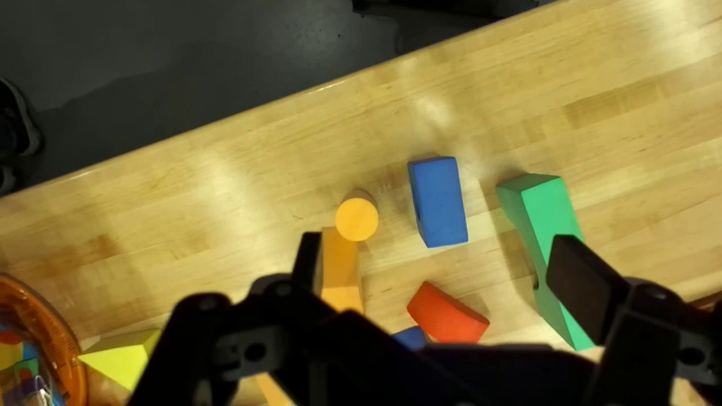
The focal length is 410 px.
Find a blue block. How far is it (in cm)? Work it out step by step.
Location: (432, 172)
Endpoints: (431, 158), (445, 245)
Span in the image = sqrt((445 - 431)^2 + (245 - 158)^2) = 88 px
Real span: about 7.6 cm
Depth = focal length * real span / span in the image = 410 * 7.6 / 88 = 35.4 cm
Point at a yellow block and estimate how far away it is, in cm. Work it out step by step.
Location: (357, 213)
Endpoints: (340, 234), (374, 200)
Span in the image = sqrt((374 - 340)^2 + (234 - 200)^2) = 48 px
Real span: about 4.1 cm
Depth = focal length * real span / span in the image = 410 * 4.1 / 48 = 35.0 cm
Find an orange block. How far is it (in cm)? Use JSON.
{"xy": [447, 319], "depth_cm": 39.9}
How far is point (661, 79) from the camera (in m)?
0.405
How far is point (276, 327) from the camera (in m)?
0.108
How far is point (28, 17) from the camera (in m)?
1.445
